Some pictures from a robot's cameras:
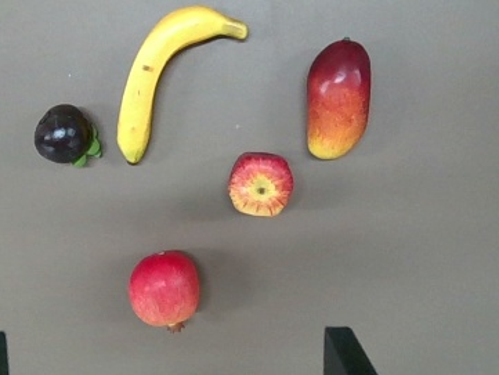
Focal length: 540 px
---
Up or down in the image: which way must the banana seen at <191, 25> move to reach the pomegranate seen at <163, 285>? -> down
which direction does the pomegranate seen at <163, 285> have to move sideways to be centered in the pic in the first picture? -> right
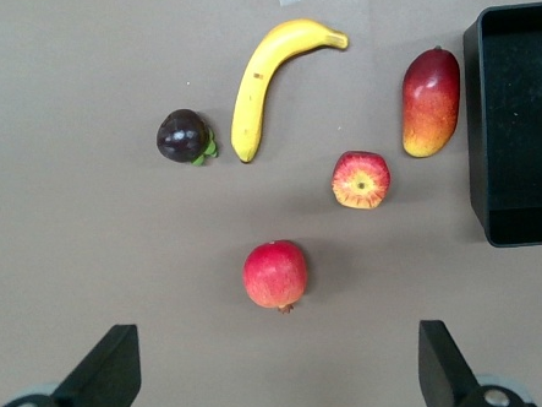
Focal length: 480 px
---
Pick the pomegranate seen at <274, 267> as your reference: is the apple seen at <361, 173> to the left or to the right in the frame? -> right
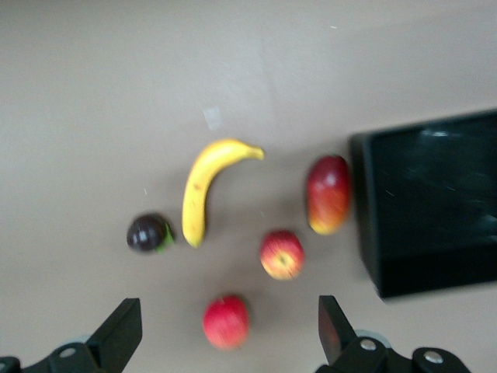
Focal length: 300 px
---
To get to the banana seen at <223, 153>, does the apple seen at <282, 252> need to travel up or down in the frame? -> up
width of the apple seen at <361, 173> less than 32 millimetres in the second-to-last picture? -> no
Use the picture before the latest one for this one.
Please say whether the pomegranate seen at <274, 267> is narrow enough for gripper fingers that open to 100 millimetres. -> yes
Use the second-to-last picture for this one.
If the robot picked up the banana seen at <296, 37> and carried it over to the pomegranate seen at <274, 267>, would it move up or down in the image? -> down
